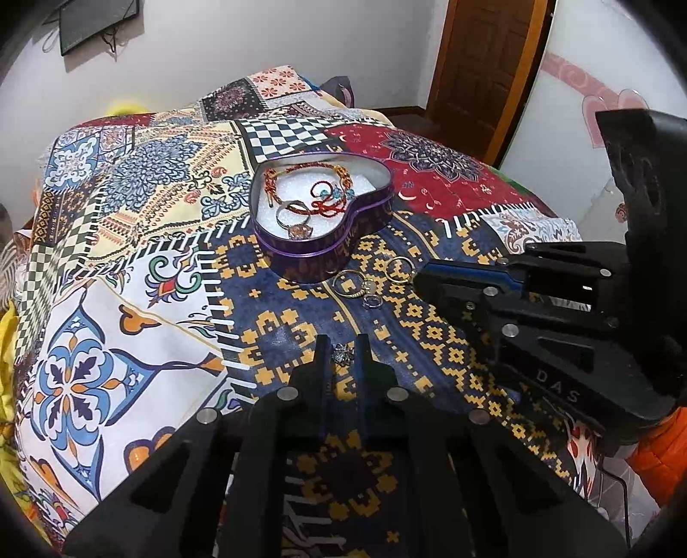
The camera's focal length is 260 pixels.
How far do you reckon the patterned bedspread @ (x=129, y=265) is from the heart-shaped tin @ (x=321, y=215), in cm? Approx. 14.7 cm.
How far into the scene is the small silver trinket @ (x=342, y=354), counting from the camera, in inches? Approx. 5.0 in.
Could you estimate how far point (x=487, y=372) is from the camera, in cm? Approx. 11.6 cm.
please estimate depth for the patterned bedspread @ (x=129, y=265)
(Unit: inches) Approx. 5.7 in.
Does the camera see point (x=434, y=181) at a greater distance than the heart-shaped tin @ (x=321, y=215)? Yes.
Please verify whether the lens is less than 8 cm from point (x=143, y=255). No.
